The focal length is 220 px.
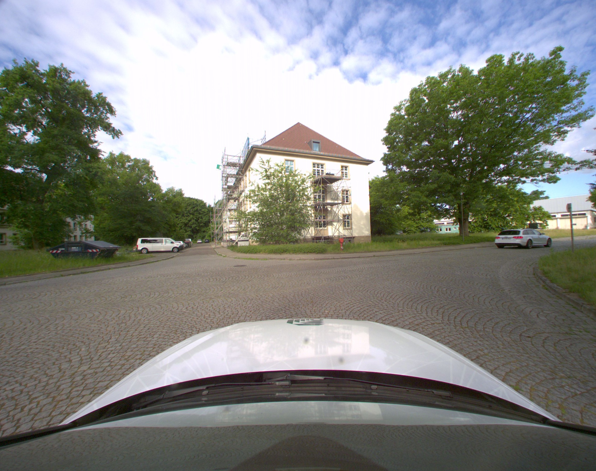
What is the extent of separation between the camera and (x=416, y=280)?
273 inches

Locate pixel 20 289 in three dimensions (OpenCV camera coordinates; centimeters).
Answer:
(-956, 184, 756)

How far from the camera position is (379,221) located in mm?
47864

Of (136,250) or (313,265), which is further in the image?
(136,250)

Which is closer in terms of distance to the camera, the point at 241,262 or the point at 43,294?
the point at 43,294

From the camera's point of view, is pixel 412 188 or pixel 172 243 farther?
pixel 172 243

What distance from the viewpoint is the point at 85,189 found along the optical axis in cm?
2807

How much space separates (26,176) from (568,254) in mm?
49679

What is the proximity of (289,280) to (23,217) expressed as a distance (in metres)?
33.4

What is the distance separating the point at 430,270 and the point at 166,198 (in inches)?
2228

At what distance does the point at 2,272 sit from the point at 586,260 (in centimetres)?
2555

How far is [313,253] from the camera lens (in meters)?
17.2

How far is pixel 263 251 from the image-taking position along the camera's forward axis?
19.1 meters

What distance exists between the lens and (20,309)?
5219 mm

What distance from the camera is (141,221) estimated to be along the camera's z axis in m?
43.1

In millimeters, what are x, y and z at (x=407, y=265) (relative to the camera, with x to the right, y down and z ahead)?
(4658, 1366, 9903)

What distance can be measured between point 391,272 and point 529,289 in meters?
3.61

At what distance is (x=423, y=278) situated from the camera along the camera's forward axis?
7.10 m

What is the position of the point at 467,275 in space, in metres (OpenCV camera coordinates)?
(5.51, 1.35, 7.43)

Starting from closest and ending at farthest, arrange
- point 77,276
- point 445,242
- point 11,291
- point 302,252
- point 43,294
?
point 43,294
point 11,291
point 77,276
point 302,252
point 445,242

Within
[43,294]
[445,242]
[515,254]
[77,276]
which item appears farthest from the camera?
[445,242]

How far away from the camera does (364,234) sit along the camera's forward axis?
3296cm

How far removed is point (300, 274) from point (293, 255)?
8.39m
